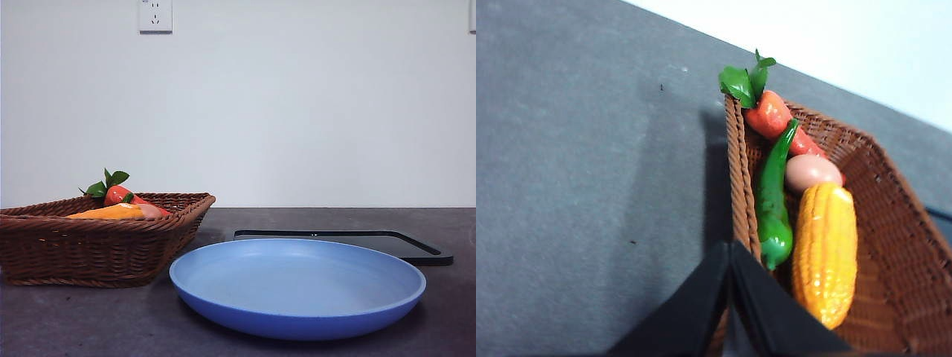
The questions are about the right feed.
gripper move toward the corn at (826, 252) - 64 mm right, 75 mm down and 109 mm forward.
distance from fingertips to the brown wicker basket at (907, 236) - 270 mm.
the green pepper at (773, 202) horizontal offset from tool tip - 34 mm right.
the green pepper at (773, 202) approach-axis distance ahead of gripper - 163 mm.
